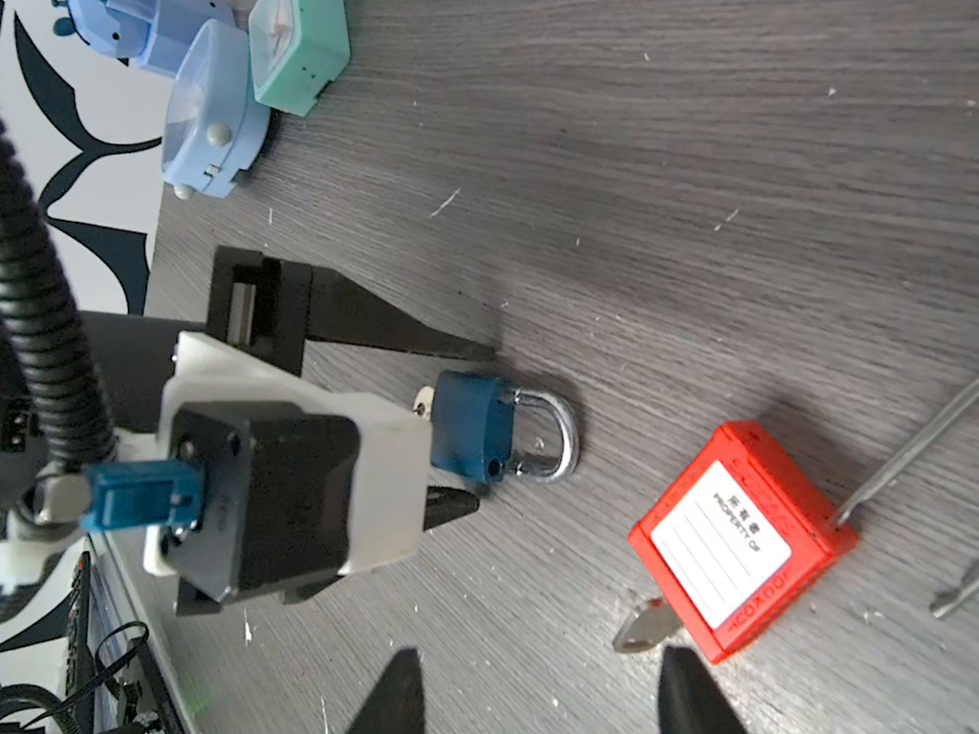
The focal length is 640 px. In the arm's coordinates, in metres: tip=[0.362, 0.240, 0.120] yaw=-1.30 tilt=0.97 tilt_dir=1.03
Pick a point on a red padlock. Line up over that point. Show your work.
Red padlock: pixel (742, 537)
Going straight down, the gripper lands at: (790, 585)
Error right in the picture ≈ -0.011 m
Error up in the picture ≈ 0.009 m
Picture right, in the arm's axes = (cos(yaw), sin(yaw)) = (cos(-1.30), sin(-1.30)) = (0.267, -0.964)
Picture up, in the arm's axes = (-sin(yaw), cos(yaw)) = (0.964, 0.267)
Move = error right × picture right + error up × picture up = -0.011 × (0.267, -0.964) + 0.009 × (0.964, 0.267) = (0.006, 0.013) m
New position = tip + move = (0.362, 0.240) + (0.006, 0.013) = (0.368, 0.253) m
Length of the move = √(0.006² + 0.013²) = 0.014 m
Already lined up (within 0.02 m)? 0.014 < 0.02, so yes
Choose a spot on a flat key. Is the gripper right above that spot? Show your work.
Flat key: pixel (646, 623)
Going straight down, the gripper lands at: (790, 585)
Error right in the picture ≈ -0.054 m
Error up in the picture ≈ -0.020 m
Picture right, in the arm's axes = (cos(yaw), sin(yaw)) = (cos(-1.30), sin(-1.30)) = (0.267, -0.964)
Picture up, in the arm's axes = (-sin(yaw), cos(yaw)) = (0.964, 0.267)
Move = error right × picture right + error up × picture up = -0.054 × (0.267, -0.964) + (-0.020) × (0.964, 0.267) = (-0.034, 0.047) m
New position = tip + move = (0.362, 0.240) + (-0.034, 0.047) = (0.328, 0.287) m
Length of the move = √((-0.034)² + 0.047²) = 0.058 m
Lined up (within 0.02 m)? 0.058 ≥ 0.02, so no
